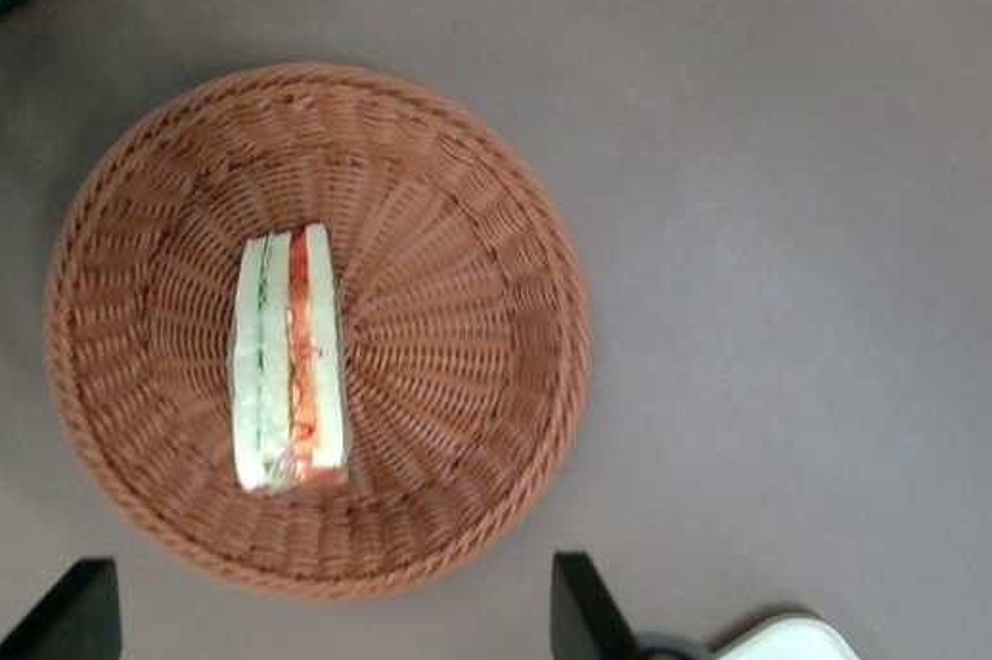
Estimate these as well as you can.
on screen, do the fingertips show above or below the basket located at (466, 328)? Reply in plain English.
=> In the frame, the fingertips are below the basket located at (466, 328).
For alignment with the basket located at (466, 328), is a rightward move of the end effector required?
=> yes
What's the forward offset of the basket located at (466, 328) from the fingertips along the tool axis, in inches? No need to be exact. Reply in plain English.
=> The approach-axis offset between the TCP and the basket located at (466, 328) is 11 inches.
